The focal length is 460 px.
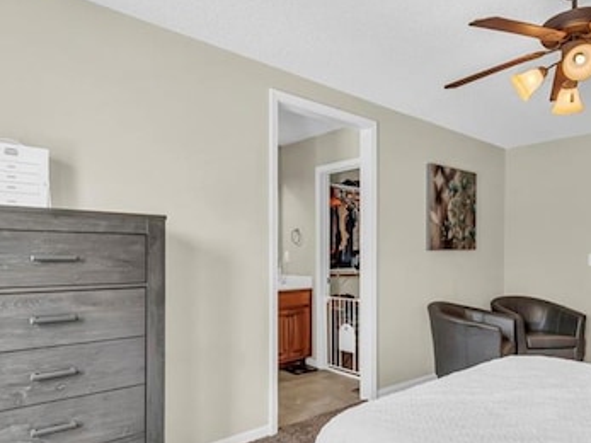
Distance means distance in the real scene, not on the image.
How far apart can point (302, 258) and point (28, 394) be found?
3481 mm

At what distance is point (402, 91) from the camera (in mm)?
3518

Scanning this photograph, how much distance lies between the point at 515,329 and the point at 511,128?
203 centimetres

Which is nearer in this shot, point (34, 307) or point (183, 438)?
point (34, 307)

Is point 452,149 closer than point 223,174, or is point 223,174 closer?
point 223,174

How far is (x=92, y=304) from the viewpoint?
197cm

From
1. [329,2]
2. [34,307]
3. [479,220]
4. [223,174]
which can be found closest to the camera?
[34,307]

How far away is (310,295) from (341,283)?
0.35 meters

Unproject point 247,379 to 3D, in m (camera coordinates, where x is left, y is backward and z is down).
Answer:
(0.29, -2.90, 1.01)

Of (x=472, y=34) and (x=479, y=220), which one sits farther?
(x=479, y=220)

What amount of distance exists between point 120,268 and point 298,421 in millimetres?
1834

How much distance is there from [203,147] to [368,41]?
3.76ft

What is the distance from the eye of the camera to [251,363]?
292 cm

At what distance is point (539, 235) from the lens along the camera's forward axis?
4.70 m

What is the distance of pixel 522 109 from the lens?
385cm

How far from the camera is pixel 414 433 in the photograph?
52.7 inches

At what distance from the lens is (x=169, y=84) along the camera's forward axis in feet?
8.99

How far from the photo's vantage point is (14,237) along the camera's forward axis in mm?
1821

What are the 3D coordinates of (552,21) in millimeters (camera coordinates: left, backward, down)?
(-1124, -1984, -861)

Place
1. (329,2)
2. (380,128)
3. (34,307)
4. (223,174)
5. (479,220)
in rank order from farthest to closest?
(479,220) > (380,128) > (223,174) > (329,2) > (34,307)

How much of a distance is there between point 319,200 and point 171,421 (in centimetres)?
282

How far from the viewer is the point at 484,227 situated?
15.6 ft

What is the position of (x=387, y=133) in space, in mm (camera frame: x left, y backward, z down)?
(-789, -3881, -717)
